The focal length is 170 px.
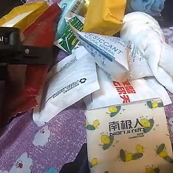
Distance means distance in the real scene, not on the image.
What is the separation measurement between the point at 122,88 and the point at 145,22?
76mm

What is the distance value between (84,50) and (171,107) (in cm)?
10.6

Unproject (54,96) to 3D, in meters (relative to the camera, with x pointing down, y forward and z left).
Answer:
(0.008, 0.158, 0.030)

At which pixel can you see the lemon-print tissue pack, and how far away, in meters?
(131, 157), 0.091 meters

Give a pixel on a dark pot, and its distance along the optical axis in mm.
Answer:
[170,3], 182 mm

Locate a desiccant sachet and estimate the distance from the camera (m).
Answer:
(109, 50), 0.123 m

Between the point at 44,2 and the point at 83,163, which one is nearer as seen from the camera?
the point at 83,163

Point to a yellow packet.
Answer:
(107, 8)

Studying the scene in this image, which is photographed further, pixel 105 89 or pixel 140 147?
pixel 105 89

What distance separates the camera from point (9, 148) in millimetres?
154

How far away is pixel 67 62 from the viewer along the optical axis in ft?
0.614

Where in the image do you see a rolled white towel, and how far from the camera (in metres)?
[156,48], 0.144 metres

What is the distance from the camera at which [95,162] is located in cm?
9.6

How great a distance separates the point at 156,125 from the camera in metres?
0.097

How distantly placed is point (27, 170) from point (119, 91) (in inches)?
4.13

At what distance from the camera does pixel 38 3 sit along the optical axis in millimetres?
325

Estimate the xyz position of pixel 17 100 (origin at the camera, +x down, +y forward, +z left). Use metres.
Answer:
(0.013, 0.168, 0.072)

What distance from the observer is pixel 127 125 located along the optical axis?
10.1 centimetres

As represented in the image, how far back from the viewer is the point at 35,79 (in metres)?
0.164

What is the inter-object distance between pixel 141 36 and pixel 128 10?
0.049 metres

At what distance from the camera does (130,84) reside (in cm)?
14.6

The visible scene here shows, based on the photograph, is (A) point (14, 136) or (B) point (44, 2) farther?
(B) point (44, 2)
